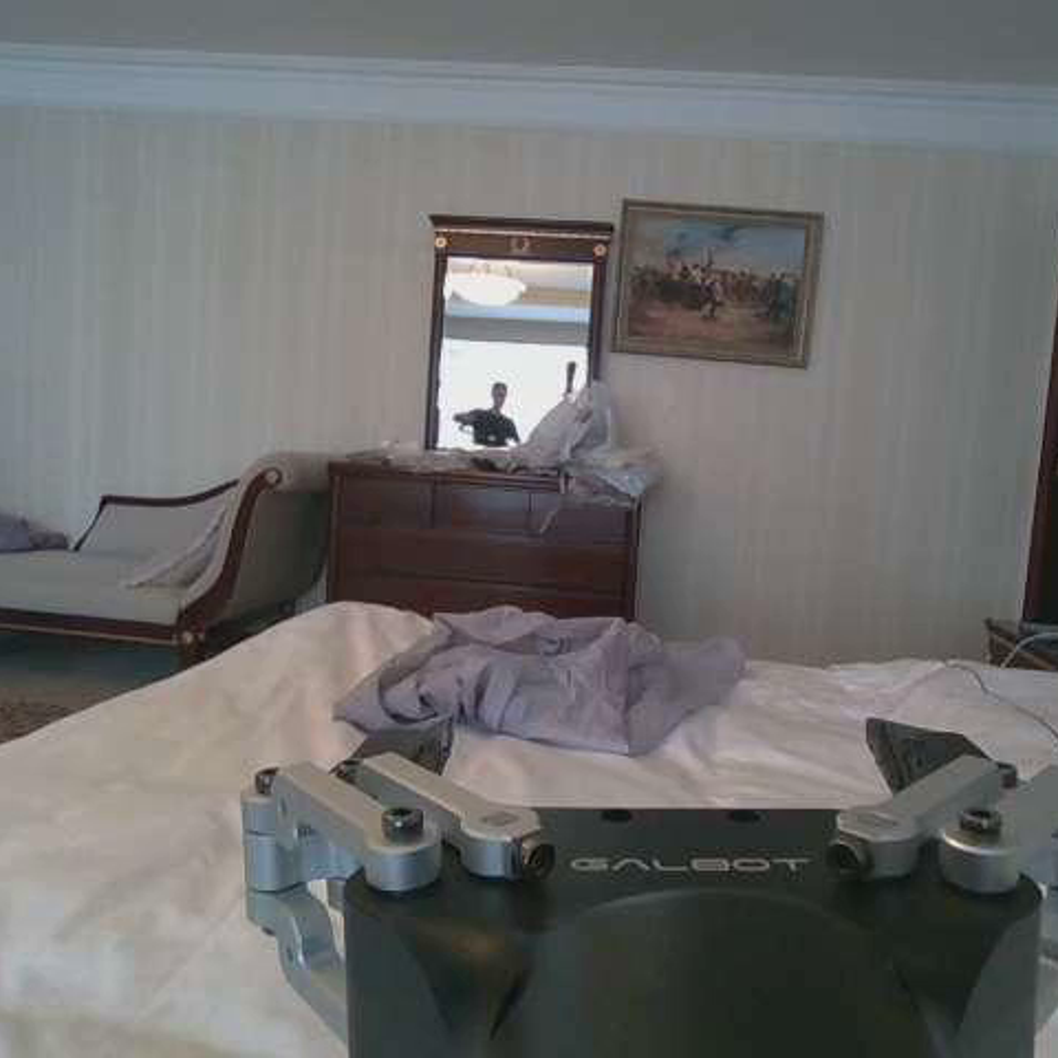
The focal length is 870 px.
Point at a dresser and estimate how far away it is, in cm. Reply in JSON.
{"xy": [459, 541], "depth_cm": 316.8}
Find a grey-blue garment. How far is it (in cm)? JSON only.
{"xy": [580, 682], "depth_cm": 115.4}
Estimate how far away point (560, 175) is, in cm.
350.6
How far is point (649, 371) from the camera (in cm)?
354.7
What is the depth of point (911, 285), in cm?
343.3
